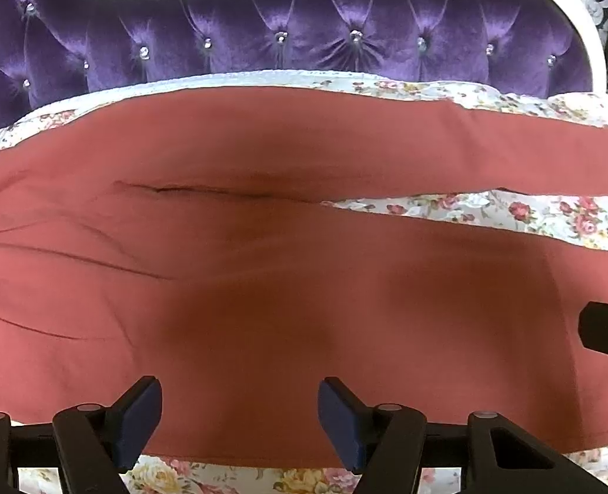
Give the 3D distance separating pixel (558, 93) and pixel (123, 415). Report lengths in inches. About 26.1 inches.
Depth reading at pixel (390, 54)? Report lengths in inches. That's 20.6 inches.
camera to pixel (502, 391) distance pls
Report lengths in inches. Roughly 9.4 inches.
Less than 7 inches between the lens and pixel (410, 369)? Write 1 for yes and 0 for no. 0
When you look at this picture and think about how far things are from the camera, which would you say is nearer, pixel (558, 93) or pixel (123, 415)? Pixel (123, 415) is closer to the camera.
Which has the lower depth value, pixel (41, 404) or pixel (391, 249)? That's pixel (41, 404).
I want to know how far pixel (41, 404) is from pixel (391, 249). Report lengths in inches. About 10.4 inches, straight-line.
